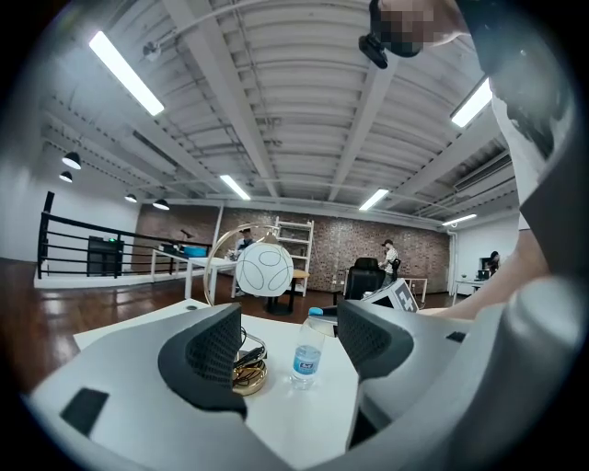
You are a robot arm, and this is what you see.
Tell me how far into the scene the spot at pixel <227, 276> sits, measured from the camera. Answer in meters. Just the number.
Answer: 4.260
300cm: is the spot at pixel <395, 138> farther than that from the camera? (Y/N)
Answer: N
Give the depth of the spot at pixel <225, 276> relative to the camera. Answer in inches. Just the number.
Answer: 167.1
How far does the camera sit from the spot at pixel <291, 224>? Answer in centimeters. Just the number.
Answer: 377.5
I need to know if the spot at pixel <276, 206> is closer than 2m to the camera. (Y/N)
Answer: N
